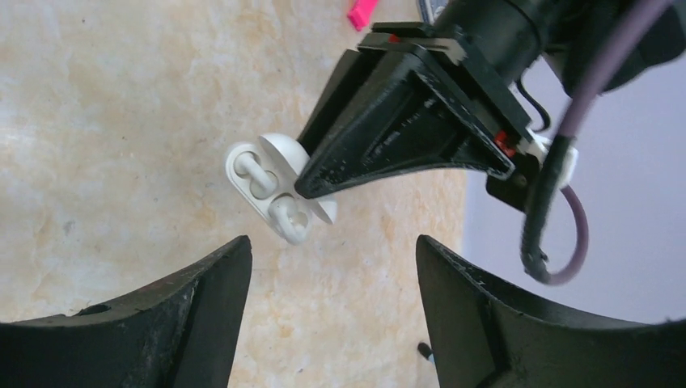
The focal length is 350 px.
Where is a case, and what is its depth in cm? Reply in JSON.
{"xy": [278, 191], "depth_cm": 18.6}
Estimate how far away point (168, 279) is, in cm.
9.6
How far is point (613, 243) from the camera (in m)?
0.554
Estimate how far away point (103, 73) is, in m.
0.253
